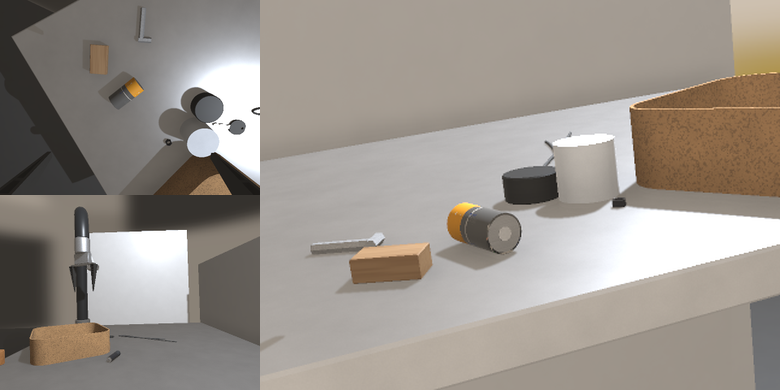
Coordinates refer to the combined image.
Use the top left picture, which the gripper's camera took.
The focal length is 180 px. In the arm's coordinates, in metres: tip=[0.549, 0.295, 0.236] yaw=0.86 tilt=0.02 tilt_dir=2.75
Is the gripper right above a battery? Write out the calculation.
Battery: pixel (126, 93)
Spot straight below the gripper: (131, 96)
Error right in the image ≈ -0.008 m
Error up in the image ≈ 0.005 m
Image right, in the arm's axes = (cos(yaw), sin(yaw)) = (cos(0.86), sin(0.86)) = (0.652, 0.758)
Image up, in the arm's axes = (-sin(yaw), cos(yaw)) = (-0.758, 0.652)
Move = error right · image right + error up · image up = -0.008 · (0.652, 0.758) + 0.005 · (-0.758, 0.652) = (-0.009, -0.003) m
New position = tip + move = (0.549, 0.295) + (-0.009, -0.003) = (0.540, 0.292) m
Length of the move = √((-0.009)² + (-0.003)²) = 0.009 m
Lined up (within 0.02 m)? 0.009 < 0.02, so yes
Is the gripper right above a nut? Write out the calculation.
Nut: pixel (169, 143)
Spot straight below the gripper: (131, 96)
Error right in the image ≈ 0.066 m
Error up in the image ≈ -0.090 m
Image right, in the arm's axes = (cos(yaw), sin(yaw)) = (cos(0.86), sin(0.86)) = (0.652, 0.758)
Image up, in the arm's axes = (-sin(yaw), cos(yaw)) = (-0.758, 0.652)
Move = error right · image right + error up · image up = 0.066 · (0.652, 0.758) + (-0.090) · (-0.758, 0.652) = (0.111, -0.009) m
New position = tip + move = (0.549, 0.295) + (0.111, -0.009) = (0.660, 0.286) m
Length of the move = √(0.111² + (-0.009)²) = 0.111 m
Lined up (within 0.02 m)? 0.111 ≥ 0.02, so no
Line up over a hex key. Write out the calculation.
Hex key: pixel (142, 27)
Spot straight below the gripper: (131, 96)
Error right in the image ≈ 0.014 m
Error up in the image ≈ 0.098 m
Image right, in the arm's axes = (cos(yaw), sin(yaw)) = (cos(0.86), sin(0.86)) = (0.652, 0.758)
Image up, in the arm's axes = (-sin(yaw), cos(yaw)) = (-0.758, 0.652)
Move = error right · image right + error up · image up = 0.014 · (0.652, 0.758) + 0.098 · (-0.758, 0.652) = (-0.065, 0.075) m
New position = tip + move = (0.549, 0.295) + (-0.065, 0.075) = (0.484, 0.370) m
Length of the move = √((-0.065)² + 0.075²) = 0.099 m
Lined up before the move (within 0.02 m)? 0.099 ≥ 0.02, so no
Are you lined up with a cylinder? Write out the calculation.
Cylinder: pixel (199, 138)
Spot straight below the gripper: (131, 96)
Error right in the image ≈ 0.100 m
Error up in the image ≈ -0.056 m
Image right, in the arm's axes = (cos(yaw), sin(yaw)) = (cos(0.86), sin(0.86)) = (0.652, 0.758)
Image up, in the arm's axes = (-sin(yaw), cos(yaw)) = (-0.758, 0.652)
Move = error right · image right + error up · image up = 0.100 · (0.652, 0.758) + (-0.056) · (-0.758, 0.652) = (0.108, 0.039) m
New position = tip + move = (0.549, 0.295) + (0.108, 0.039) = (0.657, 0.334) m
Length of the move = √(0.108² + 0.039²) = 0.115 m
Lined up (within 0.02 m)? 0.115 ≥ 0.02, so no
